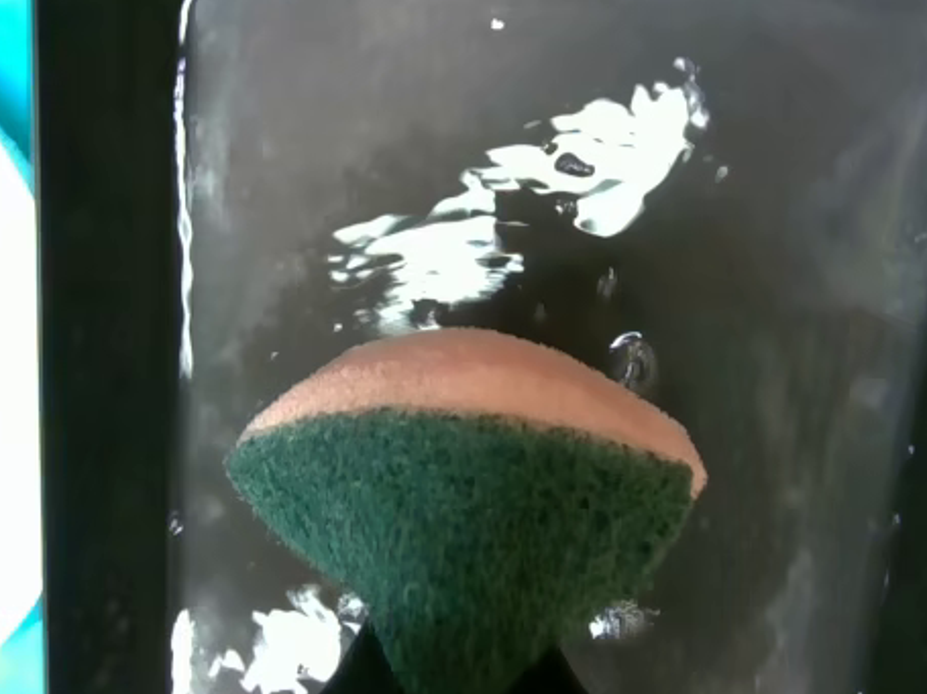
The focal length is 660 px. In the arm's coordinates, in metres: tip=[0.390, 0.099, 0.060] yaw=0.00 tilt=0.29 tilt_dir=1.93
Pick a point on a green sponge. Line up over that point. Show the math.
Green sponge: pixel (487, 519)
Where the gripper would land: (482, 452)
Offset right in the picture ≈ 0.006 m
Offset up in the picture ≈ 0.020 m (measured parallel to the ground, though from here the point appears below the landing spot)
Picture right, in the arm's axes = (cos(yaw), sin(yaw)) = (cos(0.00), sin(0.00)) = (1.000, 0.000)
Picture up, in the arm's axes = (-sin(yaw), cos(yaw)) = (0.000, 1.000)
Move = offset right × picture right + offset up × picture up = 0.006 × (1.000, 0.000) + 0.020 × (0.000, 1.000) = (0.006, 0.020) m
Target = tip + move = (0.390, 0.099) + (0.006, 0.020) = (0.396, 0.119) m
Length of the move = √(0.006² + 0.020²) = 0.021 m
Lined up to begin with (within 0.02 m)? 0.021 ≥ 0.02, so no
